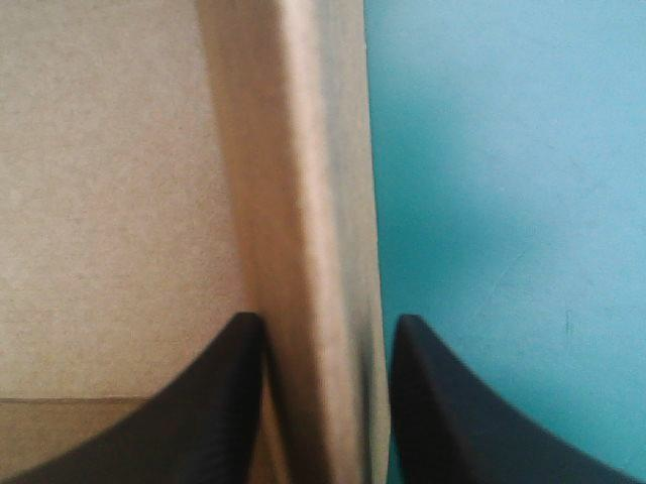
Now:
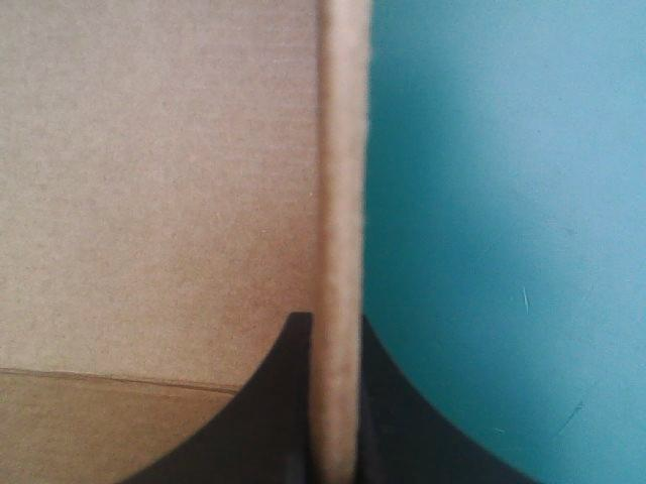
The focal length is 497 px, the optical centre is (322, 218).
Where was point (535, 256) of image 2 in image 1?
[594, 263]
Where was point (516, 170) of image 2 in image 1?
[584, 129]
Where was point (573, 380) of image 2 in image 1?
[621, 431]
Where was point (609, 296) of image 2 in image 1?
out of view
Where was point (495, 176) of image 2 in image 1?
[549, 137]
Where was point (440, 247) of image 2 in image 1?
[451, 242]
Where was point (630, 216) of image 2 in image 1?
out of view
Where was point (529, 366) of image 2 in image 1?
[563, 412]
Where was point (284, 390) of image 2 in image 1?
on the gripper
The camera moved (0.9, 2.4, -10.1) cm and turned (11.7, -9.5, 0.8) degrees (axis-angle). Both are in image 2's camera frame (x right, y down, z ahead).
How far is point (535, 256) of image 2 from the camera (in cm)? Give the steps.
Same point in image 1: (594, 263)
Lens distortion: small
Without the rotation = (594, 263) rotated by (-11.7, 9.5, -0.8) degrees = (730, 376)
Parallax in x = 730 - 535 = 195 px
Pixels from centre = 730 - 322 = 408 px
Depth = (focal length · move right - pixels from centre · move ahead) / parallax = (497 · 0.9 - 408 · (-10.1)) / 195 = (447.3 - (-4120.8)) / 195 = 4568.1 / 195 = 23.4 cm
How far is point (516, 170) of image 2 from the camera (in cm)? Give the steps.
Same point in image 1: (584, 129)
Lens distortion: small
Without the rotation = (584, 129) rotated by (-11.7, 9.5, -0.8) degrees = (694, 223)
Parallax in x = 694 - 516 = 178 px
Pixels from centre = 694 - 322 = 372 px
Depth = (focal length · move right - pixels from centre · move ahead) / parallax = (497 · 0.9 - 372 · (-10.1)) / 178 = (447.3 - (-3757.2)) / 178 = 4204.5 / 178 = 23.6 cm
